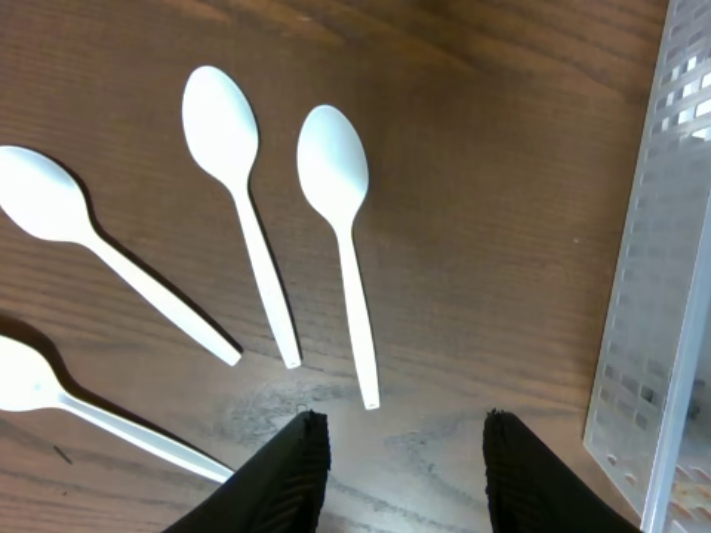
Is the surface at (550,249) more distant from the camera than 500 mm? No.
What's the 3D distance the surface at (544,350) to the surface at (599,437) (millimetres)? Close to 55 mm.
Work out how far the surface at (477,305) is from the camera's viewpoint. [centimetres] About 27.0 cm from the camera.
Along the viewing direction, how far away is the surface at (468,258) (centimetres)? That's 26.9 cm.
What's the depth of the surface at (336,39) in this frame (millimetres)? Its depth is about 266 mm.
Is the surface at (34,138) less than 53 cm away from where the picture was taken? Yes.
